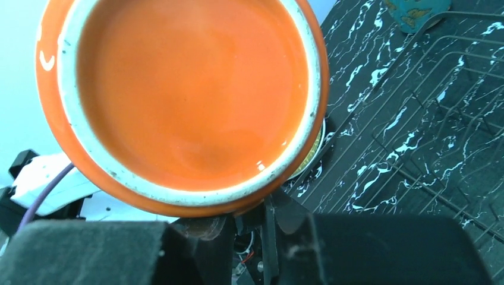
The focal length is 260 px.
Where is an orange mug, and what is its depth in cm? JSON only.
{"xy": [182, 83], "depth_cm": 9.2}
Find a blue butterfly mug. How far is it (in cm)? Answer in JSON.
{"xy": [412, 12], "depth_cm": 43.0}
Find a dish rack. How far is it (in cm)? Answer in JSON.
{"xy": [431, 172], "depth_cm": 36.8}
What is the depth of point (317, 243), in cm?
3.2
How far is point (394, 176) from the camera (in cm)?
40.4
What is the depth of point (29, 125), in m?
0.570
